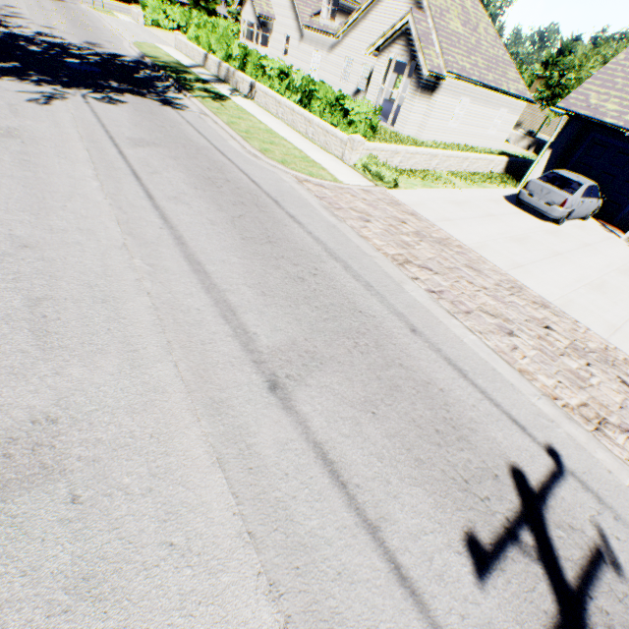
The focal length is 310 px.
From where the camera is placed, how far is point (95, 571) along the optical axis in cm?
231

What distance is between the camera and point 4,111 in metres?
7.74

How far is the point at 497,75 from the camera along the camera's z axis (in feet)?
66.6

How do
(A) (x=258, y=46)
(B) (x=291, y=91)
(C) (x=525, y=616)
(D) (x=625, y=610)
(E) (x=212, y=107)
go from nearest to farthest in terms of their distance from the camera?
(C) (x=525, y=616) < (D) (x=625, y=610) < (E) (x=212, y=107) < (B) (x=291, y=91) < (A) (x=258, y=46)

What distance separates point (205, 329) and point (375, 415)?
97.6 inches

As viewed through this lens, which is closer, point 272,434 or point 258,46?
point 272,434

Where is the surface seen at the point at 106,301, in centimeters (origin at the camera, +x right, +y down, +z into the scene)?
(-276, -18, 418)

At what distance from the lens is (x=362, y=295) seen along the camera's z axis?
18.7ft

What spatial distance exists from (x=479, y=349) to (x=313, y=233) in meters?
4.05

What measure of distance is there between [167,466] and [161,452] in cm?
15

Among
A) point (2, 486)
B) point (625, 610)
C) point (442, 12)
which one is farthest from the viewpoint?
point (442, 12)

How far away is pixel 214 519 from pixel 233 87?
64.9 feet

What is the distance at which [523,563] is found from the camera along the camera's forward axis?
120 inches

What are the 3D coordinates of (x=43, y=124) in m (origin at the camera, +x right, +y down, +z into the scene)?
(-6.68, -4.69, 7.76)

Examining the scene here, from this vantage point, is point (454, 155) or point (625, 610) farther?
point (454, 155)

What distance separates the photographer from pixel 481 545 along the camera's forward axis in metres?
3.07

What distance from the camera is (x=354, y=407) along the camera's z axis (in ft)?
12.8

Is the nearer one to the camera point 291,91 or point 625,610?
point 625,610

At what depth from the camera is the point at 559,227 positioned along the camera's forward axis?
12.4m

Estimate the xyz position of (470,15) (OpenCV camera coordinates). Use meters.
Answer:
(9.63, -18.50, 19.44)

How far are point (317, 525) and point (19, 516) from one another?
2.38 m

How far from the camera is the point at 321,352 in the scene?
4.45 metres

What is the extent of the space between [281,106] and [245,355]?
1374cm
